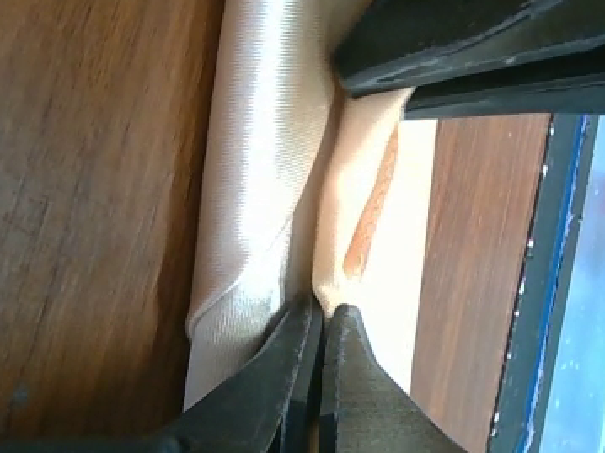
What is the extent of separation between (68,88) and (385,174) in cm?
7.2

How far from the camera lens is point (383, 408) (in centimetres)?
8.6

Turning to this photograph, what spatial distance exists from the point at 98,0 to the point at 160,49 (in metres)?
0.014

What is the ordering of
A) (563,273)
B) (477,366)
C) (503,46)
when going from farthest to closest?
(563,273)
(477,366)
(503,46)

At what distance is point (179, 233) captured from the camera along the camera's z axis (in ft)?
0.392

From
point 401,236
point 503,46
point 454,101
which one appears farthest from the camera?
point 401,236

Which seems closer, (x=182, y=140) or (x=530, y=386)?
(x=182, y=140)

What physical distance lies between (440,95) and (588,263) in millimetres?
419

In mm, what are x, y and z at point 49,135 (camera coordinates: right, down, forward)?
(-35, -13, 95)

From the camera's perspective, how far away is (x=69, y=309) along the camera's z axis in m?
0.102

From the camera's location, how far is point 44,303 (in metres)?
0.098

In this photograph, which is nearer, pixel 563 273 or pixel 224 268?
pixel 224 268

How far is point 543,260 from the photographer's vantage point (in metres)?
0.371

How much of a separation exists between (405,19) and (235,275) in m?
0.056

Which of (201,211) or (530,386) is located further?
(530,386)

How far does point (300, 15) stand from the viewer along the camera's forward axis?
0.123 m

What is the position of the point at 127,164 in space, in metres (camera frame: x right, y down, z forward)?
(-0.028, -0.010, 0.107)

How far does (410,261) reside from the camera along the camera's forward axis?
0.572 ft

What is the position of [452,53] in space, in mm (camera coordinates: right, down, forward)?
(26, -30, 110)

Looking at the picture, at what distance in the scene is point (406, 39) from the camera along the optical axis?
11.6 centimetres

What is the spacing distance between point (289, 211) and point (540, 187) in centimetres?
26.0

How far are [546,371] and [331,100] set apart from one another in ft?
1.069

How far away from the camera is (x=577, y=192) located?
421 mm
